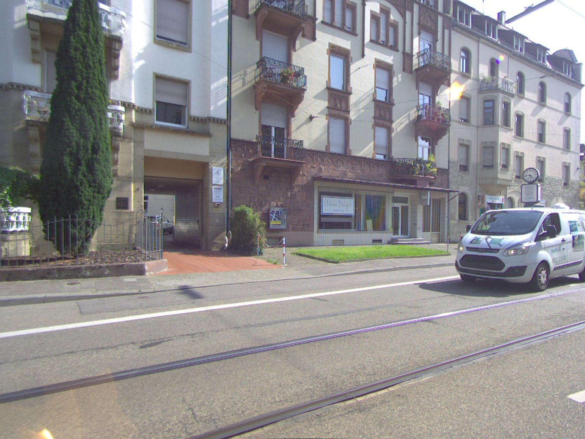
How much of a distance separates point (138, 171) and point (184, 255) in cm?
419

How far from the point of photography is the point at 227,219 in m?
16.7

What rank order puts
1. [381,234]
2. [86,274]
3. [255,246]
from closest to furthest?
[86,274] → [255,246] → [381,234]

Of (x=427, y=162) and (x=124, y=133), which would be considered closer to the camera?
(x=124, y=133)

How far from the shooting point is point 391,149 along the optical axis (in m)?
22.7

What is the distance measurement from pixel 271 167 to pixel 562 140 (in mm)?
33133

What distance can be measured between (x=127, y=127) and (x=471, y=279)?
534 inches

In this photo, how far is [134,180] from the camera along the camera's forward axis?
15069 millimetres

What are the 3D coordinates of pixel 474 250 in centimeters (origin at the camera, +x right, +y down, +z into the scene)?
(473, 76, 915)

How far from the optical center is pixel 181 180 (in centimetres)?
1881

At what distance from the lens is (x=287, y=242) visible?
18842 millimetres

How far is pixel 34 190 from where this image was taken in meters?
9.84

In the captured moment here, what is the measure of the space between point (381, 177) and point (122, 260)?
1644 cm

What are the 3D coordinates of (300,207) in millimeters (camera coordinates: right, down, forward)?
(446, -616, 19317)

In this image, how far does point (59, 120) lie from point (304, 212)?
39.9 ft

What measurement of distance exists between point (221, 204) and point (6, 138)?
800 cm

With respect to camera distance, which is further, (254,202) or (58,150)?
(254,202)

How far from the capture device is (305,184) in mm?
19490

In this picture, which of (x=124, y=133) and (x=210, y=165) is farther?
(x=210, y=165)

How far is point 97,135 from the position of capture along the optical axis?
9778mm

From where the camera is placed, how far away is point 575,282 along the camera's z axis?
891 cm

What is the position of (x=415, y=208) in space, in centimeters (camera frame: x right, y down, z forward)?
(829, -70, 2386)

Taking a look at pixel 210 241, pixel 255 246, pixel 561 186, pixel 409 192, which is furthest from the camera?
pixel 561 186
